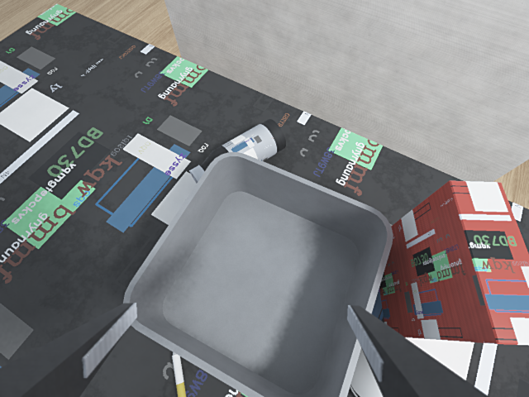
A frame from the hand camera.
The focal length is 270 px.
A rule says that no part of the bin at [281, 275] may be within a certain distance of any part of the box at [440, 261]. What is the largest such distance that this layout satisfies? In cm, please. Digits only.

1.4

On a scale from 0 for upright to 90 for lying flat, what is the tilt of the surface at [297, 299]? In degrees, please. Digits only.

90

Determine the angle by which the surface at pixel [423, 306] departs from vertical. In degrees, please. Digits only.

0

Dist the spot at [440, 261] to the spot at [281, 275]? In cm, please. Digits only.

15.8

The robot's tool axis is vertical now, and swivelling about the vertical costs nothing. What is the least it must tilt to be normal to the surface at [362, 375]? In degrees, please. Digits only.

0

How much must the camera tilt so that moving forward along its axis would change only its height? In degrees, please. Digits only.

25

